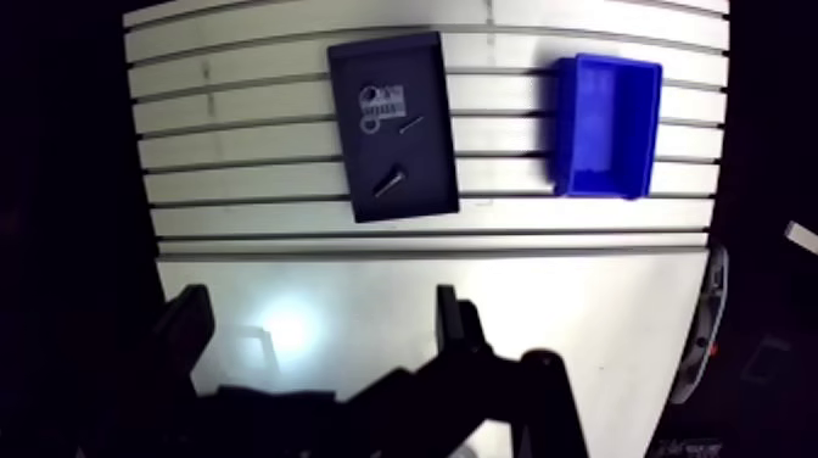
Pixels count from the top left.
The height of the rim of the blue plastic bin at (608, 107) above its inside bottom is 7.2 centimeters.
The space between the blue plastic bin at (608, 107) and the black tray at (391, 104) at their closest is 11.4 centimeters.
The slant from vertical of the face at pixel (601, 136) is 89 degrees.
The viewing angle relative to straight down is 19 degrees.
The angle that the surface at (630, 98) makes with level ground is 80 degrees.
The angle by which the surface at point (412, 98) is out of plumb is 88 degrees.
